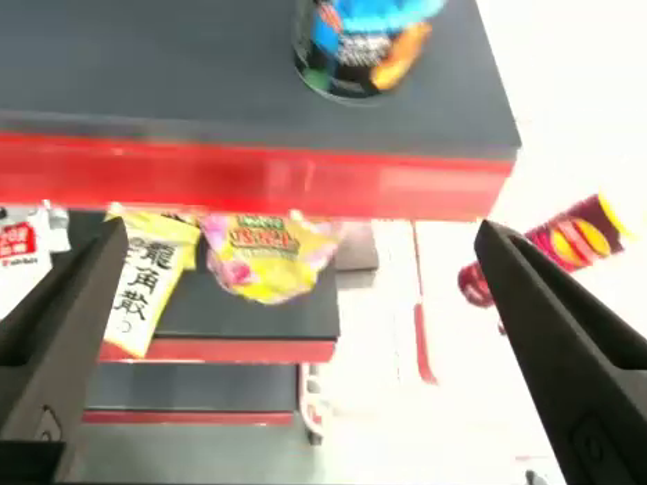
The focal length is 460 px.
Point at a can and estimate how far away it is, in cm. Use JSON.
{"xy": [359, 36], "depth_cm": 20.1}
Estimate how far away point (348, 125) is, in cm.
22.9
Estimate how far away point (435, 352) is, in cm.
41.0
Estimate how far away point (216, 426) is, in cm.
103.6
